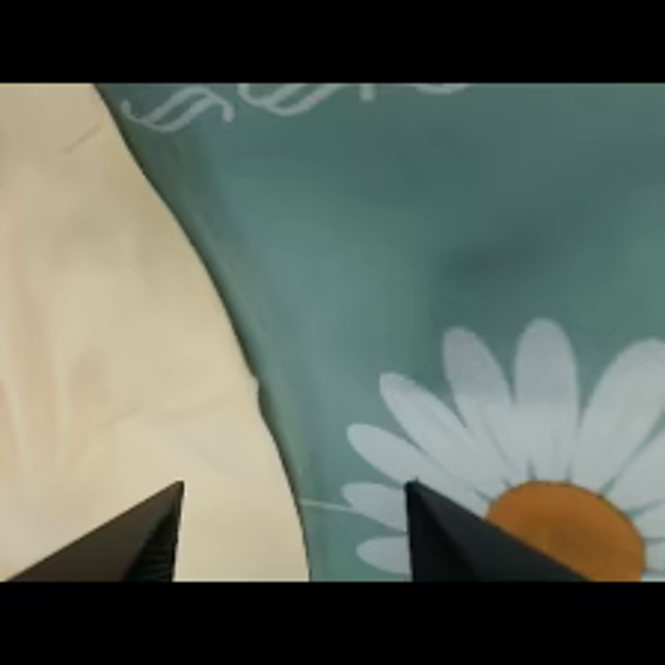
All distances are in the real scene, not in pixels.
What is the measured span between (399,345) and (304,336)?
1.07 inches

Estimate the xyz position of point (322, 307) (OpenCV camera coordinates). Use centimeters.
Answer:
(0.9, -1.7, 17.9)

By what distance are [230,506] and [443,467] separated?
83mm

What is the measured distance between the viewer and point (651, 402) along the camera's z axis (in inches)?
5.96

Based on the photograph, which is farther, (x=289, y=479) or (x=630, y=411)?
(x=289, y=479)

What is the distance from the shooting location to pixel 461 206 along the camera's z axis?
0.150 metres

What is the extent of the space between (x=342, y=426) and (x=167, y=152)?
8.8cm

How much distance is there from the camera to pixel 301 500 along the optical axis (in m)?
0.219

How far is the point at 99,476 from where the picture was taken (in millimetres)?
263

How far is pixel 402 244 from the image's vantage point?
16.1cm

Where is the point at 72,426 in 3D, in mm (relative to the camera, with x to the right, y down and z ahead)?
(-81, 21, 254)

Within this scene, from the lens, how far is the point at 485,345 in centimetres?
16.3

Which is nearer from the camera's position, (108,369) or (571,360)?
(571,360)

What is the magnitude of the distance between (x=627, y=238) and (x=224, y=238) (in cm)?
9.7

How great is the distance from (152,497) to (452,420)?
81 mm

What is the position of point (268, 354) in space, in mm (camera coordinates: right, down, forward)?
(-6, -5, 196)

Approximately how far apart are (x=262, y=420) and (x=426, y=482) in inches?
2.07

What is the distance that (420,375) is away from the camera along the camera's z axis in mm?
176

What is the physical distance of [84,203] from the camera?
0.198 metres

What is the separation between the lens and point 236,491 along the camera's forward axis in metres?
0.231
